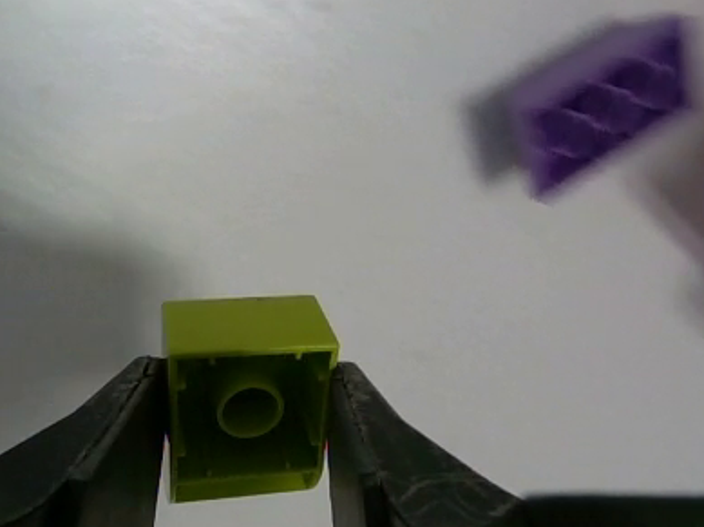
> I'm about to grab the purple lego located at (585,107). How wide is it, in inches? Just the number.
1.4
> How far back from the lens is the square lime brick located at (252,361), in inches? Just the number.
5.3
